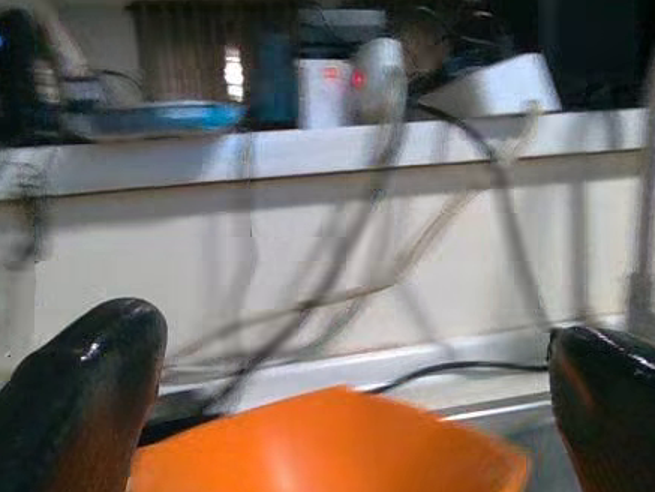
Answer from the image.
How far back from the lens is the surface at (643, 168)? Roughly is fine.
53 centimeters
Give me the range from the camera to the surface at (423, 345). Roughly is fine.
56 centimeters
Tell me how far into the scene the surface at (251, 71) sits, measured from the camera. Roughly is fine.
54 centimeters
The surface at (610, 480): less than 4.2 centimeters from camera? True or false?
false
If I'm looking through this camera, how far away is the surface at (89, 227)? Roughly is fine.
47 centimeters
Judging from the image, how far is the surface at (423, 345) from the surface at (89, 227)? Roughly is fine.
31 centimeters
